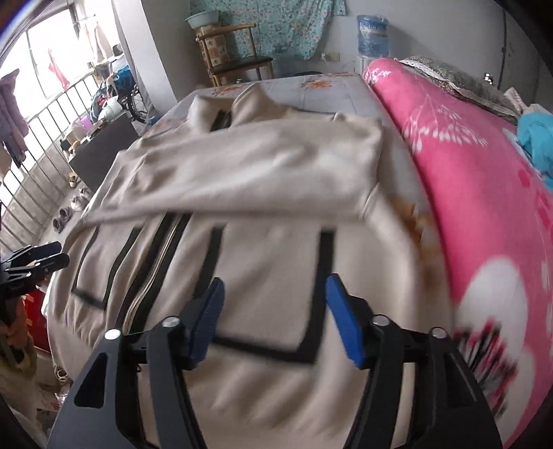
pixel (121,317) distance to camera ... 166 mm
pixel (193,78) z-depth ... 1476 mm
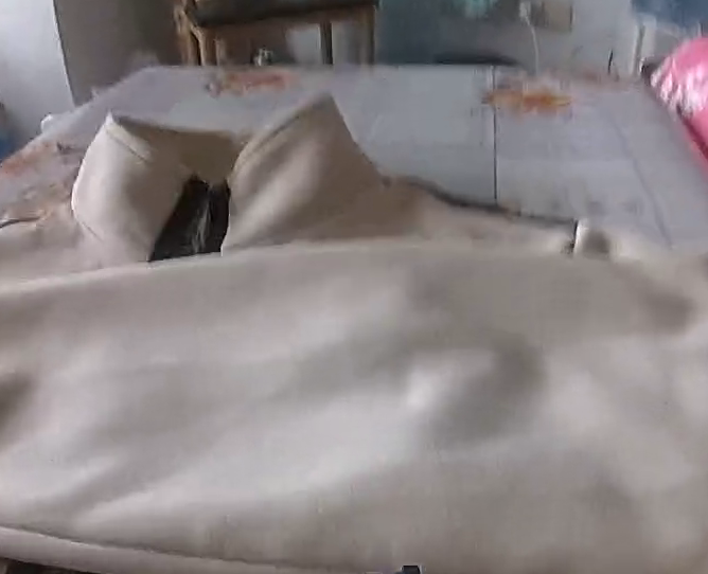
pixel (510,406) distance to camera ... 215 mm
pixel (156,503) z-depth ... 191 mm
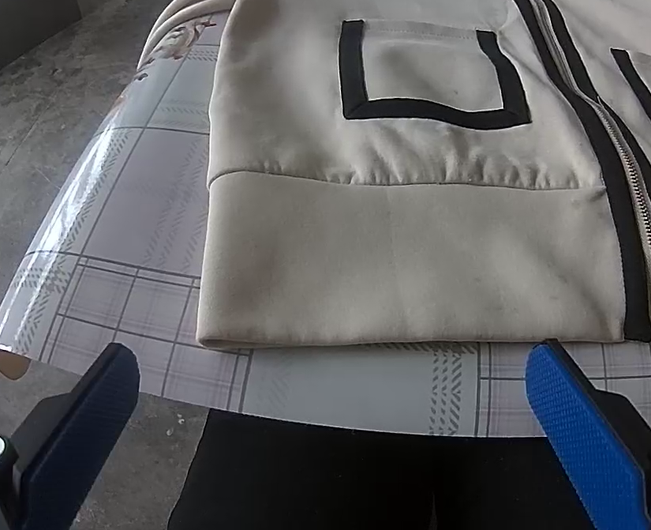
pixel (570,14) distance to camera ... 369 mm
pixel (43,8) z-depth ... 1175 mm
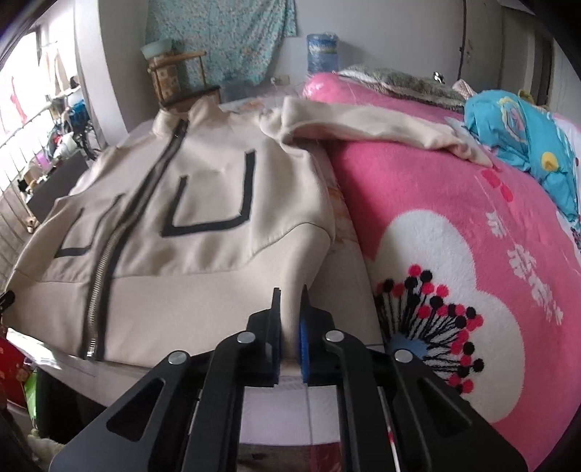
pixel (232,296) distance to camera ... 165 mm
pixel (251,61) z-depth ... 1479 mm
